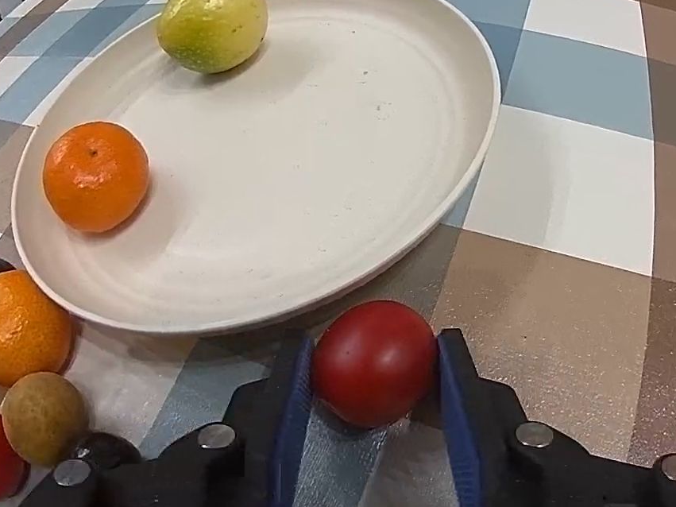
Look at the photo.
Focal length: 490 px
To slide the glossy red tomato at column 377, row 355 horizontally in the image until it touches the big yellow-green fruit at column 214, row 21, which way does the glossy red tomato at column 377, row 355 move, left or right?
left
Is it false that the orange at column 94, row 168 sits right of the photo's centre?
yes
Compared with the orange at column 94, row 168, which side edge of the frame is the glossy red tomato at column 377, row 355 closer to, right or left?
right
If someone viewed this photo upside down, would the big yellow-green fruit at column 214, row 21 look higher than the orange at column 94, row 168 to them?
no
